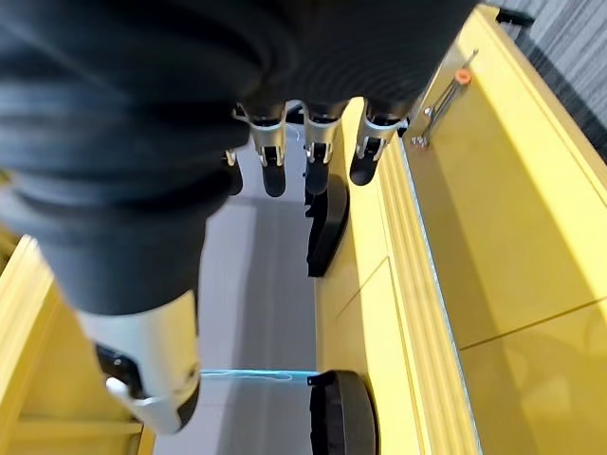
In this picture, how far from the camera is point [376, 319]? (Unit: inches)
14.1 in
In this picture, how far from the camera is point [27, 393]? (Unit: inches)
10.3 in
In this picture, how far from the camera is point [473, 303]? (Unit: inches)
26.3 in
In this picture, how far from the camera is point [152, 247]? (Unit: inches)
2.4 in
In this picture, how far from the camera is point [384, 98]? (Unit: inches)
3.4 in
In this picture, how far from the camera is point [483, 27]? (Unit: inches)
25.8 in
Can you tell how far point [565, 365] is from the camera? (Unit: inches)
18.3 in
Checking: how far is point [27, 393] from point [473, 303]? (Unit: inches)
29.8 in
